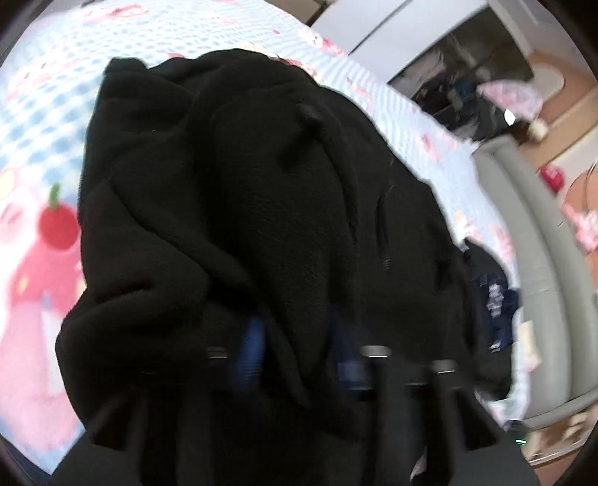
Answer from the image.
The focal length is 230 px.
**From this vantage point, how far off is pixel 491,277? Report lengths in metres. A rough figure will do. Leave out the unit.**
0.36

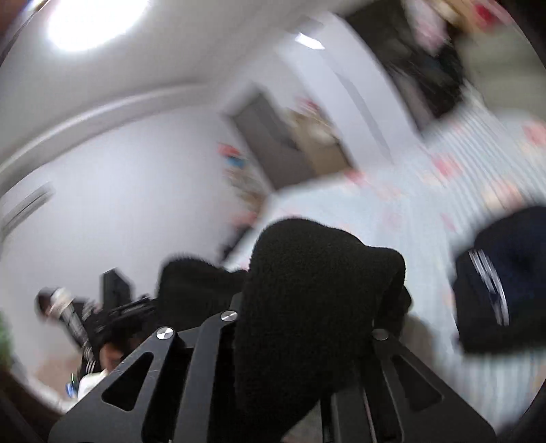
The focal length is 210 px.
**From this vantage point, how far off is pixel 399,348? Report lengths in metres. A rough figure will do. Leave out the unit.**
0.06

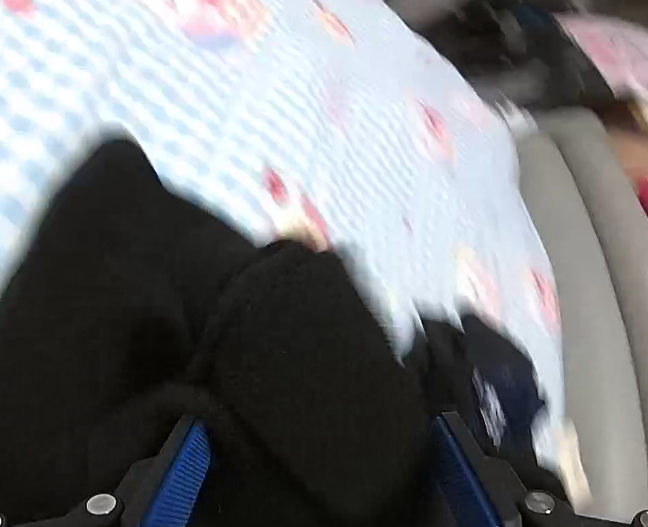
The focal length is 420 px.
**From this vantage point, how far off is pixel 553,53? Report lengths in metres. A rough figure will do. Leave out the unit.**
1.76

